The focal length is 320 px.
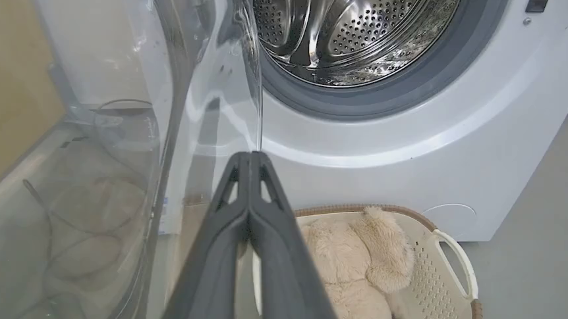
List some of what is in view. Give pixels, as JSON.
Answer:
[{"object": "door", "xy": [35, 145]}]

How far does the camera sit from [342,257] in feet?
1.698

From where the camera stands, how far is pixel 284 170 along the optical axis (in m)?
0.553

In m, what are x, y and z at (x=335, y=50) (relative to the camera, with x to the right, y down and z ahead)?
(0.129, -0.276, 0.822)

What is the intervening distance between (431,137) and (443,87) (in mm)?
86

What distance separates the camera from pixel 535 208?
797 millimetres

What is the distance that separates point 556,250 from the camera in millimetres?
708

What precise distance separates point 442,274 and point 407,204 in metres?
0.127

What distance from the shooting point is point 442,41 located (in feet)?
1.509

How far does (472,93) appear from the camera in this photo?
484 millimetres

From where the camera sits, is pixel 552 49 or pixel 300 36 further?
pixel 300 36

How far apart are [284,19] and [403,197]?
0.487 meters

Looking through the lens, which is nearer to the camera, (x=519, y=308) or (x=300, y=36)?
(x=519, y=308)

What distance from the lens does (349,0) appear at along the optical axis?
0.742 m

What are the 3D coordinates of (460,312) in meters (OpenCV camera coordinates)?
(0.244, 0.212, 0.474)

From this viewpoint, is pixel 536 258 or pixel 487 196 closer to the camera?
pixel 487 196

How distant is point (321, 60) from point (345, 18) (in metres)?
0.119

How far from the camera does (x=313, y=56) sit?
84.1 centimetres
